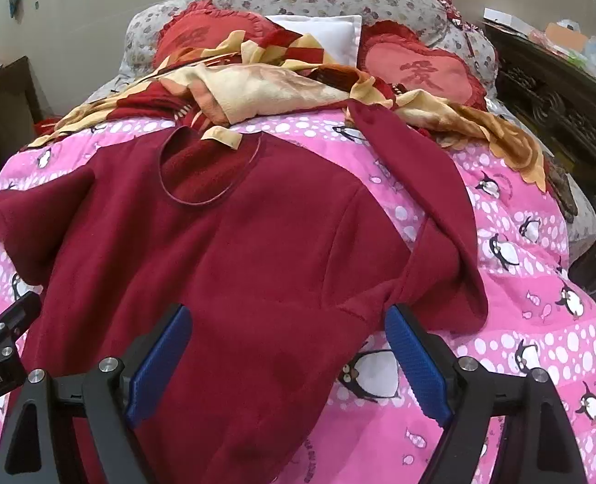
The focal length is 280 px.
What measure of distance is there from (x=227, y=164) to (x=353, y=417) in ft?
0.83

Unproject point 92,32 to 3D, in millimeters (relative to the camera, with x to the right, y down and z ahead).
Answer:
(-983, -997, 789)

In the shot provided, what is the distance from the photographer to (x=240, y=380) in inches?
6.44

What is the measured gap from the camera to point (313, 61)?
1.469 ft

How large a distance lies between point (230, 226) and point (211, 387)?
0.13m

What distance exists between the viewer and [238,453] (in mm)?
141

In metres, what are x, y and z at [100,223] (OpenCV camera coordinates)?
(-0.196, -0.017, 0.232)

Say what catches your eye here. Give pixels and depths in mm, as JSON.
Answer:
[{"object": "yellow-and-red blanket", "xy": [270, 92], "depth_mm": 326}]

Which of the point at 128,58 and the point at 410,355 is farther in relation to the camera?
the point at 128,58

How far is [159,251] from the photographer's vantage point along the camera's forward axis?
22.5cm

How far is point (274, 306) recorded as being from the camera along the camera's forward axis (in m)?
0.20

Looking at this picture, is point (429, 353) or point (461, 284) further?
point (461, 284)

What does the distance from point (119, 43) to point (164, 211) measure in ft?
4.23

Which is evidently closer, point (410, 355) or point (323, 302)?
point (410, 355)

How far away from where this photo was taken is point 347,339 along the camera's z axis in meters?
0.17

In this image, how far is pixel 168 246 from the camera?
22.9 centimetres

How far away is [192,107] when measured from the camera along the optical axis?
33.5 centimetres

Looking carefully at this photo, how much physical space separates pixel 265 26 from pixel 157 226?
59.8 cm
